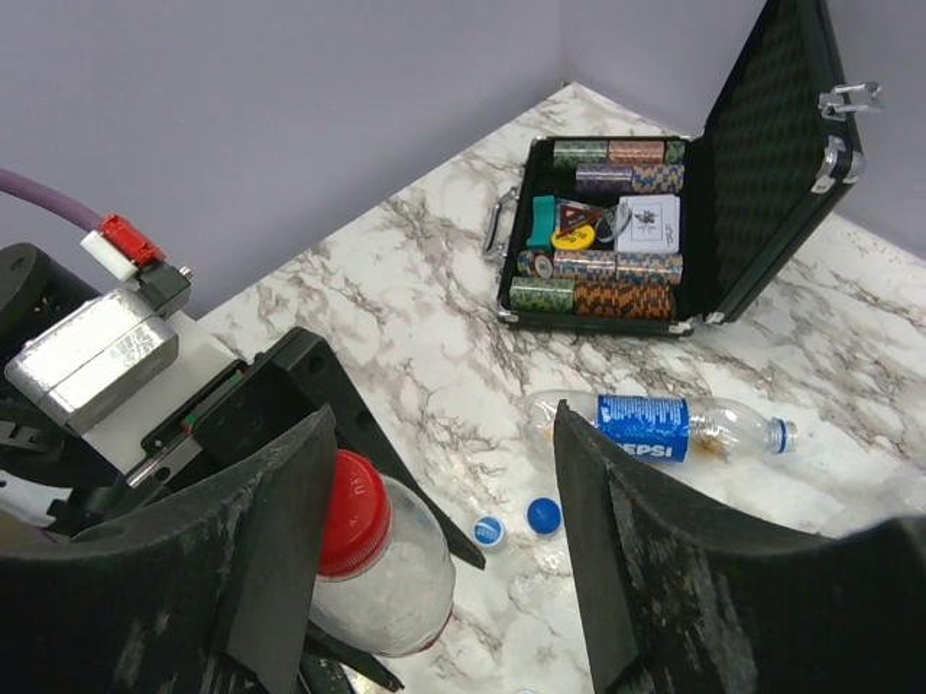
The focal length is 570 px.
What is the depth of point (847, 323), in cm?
57.7
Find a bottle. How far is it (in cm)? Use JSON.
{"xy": [387, 574], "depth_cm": 18.9}
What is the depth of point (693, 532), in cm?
7.1
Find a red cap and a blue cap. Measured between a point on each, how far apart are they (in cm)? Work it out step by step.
Red cap: pixel (358, 512), depth ~ 14.7 cm
Blue cap: pixel (544, 516), depth ~ 50.5 cm
Gap in the image plane ~ 14.4 cm
Depth gap = 50.5 - 14.7 = 35.8 cm
Total distance = sqrt(gap in the image plane**2 + depth gap**2) = sqrt(14.4**2 + 35.8**2) = 38.6 cm
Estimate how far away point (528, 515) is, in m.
0.513
